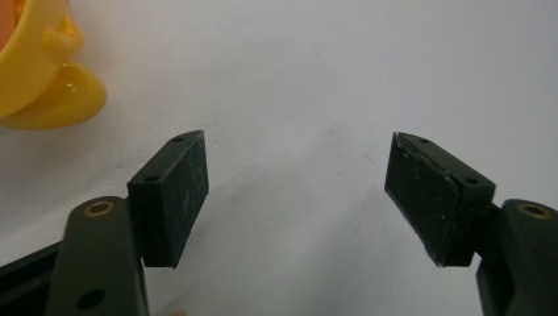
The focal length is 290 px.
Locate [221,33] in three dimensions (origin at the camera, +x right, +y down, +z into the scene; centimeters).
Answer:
(-3.2, -7.0, 16.1)

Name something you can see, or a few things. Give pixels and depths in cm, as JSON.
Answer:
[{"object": "cup", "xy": [40, 73], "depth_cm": 9.5}]

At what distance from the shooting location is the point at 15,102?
9.2cm

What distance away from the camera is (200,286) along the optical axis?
113 mm

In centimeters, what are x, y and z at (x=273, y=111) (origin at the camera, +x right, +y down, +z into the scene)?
(-0.3, -2.4, 14.6)

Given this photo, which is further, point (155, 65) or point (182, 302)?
point (155, 65)

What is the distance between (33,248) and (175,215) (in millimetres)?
76

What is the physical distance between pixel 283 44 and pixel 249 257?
0.383ft

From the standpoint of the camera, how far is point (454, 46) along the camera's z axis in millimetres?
180

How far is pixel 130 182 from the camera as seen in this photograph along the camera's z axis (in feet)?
0.24

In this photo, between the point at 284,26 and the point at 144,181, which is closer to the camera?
the point at 144,181

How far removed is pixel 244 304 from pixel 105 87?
0.396 feet

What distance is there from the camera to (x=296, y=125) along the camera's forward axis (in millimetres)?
145

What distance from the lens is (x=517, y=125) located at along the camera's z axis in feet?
0.54

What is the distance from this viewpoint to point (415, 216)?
0.09 meters

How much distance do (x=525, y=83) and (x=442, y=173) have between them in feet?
0.51

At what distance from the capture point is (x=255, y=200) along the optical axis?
0.13m
